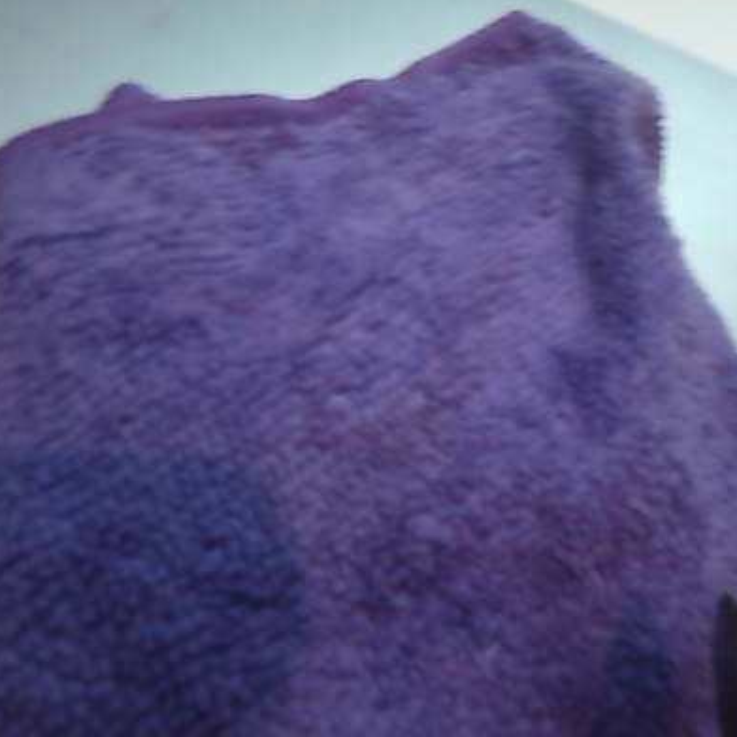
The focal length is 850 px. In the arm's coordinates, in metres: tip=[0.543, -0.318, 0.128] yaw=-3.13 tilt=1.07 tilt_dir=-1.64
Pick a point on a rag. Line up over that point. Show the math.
Rag: at (364, 438)
Where the gripper would land: (368, 641)
Gap right in the image ≈ -0.002 m
Gap up in the image ≈ 0.025 m
Image right, in the arm's axes = (cos(yaw), sin(yaw)) = (cos(-3.13), sin(-3.13)) = (-1.000, -0.012)
Image up, in the arm's axes = (-sin(yaw), cos(yaw)) = (0.012, -1.000)
Move = gap right * image right + gap up * image up = -0.002 * (-1.000, -0.012) + 0.025 * (0.012, -1.000) = (0.002, -0.025) m
Target = tip + move = (0.543, -0.318) + (0.002, -0.025) = (0.545, -0.343) m
Distance to move = sqrt(0.002^2 + (-0.025)^2) = 0.025 m
Lined up already (within 0.02 m)? 0.025 >= 0.02, so no
